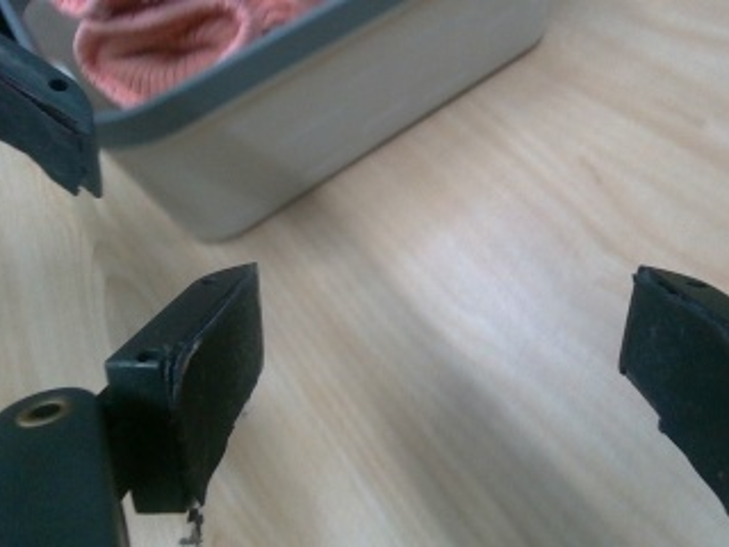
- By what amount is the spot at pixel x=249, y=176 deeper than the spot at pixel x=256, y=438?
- ~3.5 cm
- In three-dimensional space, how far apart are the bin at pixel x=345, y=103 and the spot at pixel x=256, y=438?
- ~15.4 cm
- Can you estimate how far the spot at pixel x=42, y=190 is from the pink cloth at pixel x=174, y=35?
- ~15.3 cm
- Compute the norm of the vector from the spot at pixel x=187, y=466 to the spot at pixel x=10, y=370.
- ~23.0 cm
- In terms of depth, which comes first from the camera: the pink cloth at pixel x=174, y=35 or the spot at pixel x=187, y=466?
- The spot at pixel x=187, y=466
